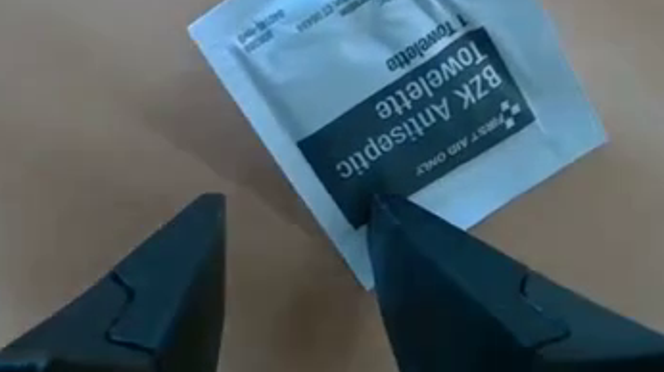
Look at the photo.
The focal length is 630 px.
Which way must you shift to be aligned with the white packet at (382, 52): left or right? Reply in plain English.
To bring the tool in line with the white packet at (382, 52), nudge it right.

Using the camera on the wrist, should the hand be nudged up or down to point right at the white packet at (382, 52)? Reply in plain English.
To point right at the white packet at (382, 52), the image-frame shift for the gripper is up.

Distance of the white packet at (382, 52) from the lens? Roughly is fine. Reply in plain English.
The white packet at (382, 52) appears at a camera distance of 0.10 meters.

